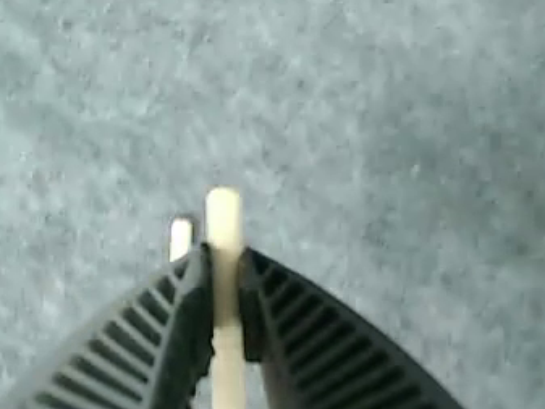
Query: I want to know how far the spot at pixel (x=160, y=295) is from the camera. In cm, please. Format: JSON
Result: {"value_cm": 11.6}
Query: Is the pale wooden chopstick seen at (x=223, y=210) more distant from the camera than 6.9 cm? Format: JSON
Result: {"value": true}
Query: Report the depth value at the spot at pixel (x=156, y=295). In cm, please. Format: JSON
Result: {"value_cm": 11.5}
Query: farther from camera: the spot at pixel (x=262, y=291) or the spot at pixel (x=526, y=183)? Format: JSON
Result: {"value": "spot at pixel (x=526, y=183)"}
